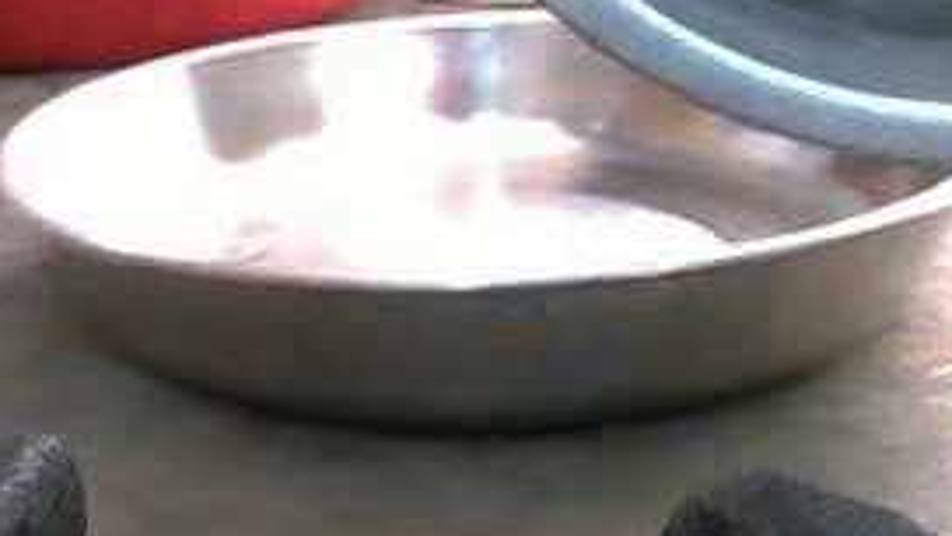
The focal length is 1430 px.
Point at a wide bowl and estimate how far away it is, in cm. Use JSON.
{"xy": [442, 222], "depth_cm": 30.3}
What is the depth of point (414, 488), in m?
0.21
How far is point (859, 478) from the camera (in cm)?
20.1
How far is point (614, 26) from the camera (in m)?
0.16
